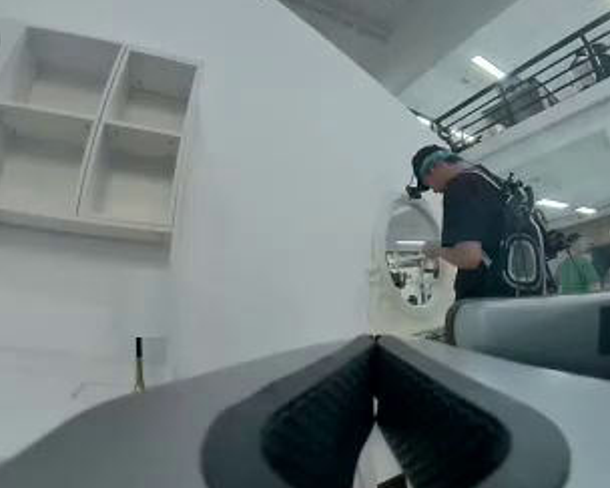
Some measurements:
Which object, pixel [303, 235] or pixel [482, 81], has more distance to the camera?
pixel [482, 81]
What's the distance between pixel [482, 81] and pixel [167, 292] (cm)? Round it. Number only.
617
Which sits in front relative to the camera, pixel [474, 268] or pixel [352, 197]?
pixel [474, 268]
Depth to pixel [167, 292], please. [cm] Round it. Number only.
86
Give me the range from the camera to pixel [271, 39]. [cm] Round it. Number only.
145
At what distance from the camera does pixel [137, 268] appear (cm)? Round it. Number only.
108
